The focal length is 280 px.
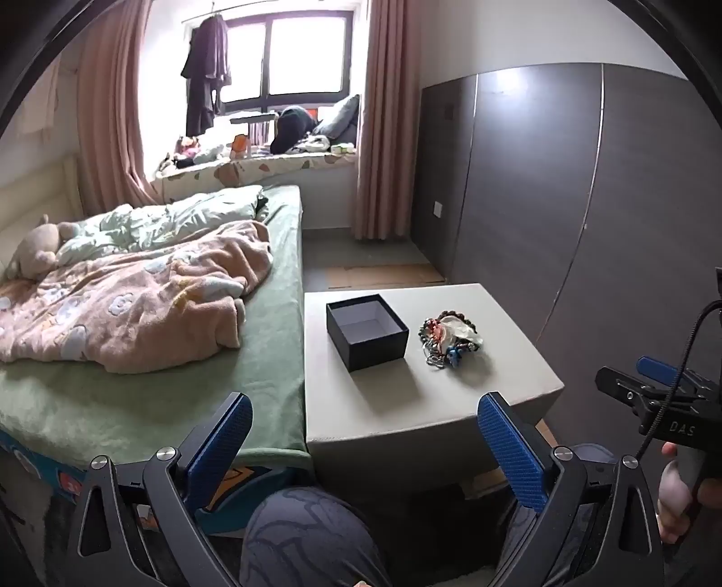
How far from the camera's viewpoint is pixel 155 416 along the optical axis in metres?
0.316

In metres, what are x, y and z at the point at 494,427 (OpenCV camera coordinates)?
(0.051, 0.044, 0.094)

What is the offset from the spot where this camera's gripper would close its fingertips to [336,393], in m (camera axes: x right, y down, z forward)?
(-0.038, 0.080, 0.258)

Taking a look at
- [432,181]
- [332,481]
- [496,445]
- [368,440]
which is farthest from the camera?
[432,181]

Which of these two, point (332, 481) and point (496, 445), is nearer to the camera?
point (496, 445)

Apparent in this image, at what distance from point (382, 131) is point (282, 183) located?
739mm

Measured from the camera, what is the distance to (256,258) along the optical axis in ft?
2.114

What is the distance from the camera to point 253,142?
202.2 cm

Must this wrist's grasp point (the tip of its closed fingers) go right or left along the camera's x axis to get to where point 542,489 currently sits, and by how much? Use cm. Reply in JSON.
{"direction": "right", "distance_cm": 5.2}

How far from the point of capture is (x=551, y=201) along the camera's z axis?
703mm

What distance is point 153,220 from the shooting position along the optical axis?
2.855ft

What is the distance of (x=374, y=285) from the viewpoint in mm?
1482

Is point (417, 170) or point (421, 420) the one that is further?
point (417, 170)

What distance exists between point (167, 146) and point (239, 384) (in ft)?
8.066

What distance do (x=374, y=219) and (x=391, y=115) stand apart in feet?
2.374

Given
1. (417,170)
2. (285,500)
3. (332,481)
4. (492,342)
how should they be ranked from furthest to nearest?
(417,170)
(492,342)
(332,481)
(285,500)

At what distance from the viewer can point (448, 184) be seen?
1357 millimetres

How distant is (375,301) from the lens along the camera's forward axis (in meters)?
0.506

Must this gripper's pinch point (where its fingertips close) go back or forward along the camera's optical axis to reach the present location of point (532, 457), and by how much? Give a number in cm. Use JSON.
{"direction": "back", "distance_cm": 6.5}

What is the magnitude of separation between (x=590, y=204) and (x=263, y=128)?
247.8 centimetres

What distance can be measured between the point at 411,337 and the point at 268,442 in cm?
30.4

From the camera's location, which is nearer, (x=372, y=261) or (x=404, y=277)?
(x=404, y=277)

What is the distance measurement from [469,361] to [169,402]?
0.500 meters

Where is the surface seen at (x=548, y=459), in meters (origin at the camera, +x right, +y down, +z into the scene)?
(0.057, 0.045, 0.062)

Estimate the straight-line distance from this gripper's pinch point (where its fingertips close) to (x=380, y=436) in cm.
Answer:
24.0

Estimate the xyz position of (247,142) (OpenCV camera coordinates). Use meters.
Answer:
(-0.797, -1.181, 1.539)

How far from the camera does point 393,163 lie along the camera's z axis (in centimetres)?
160.8
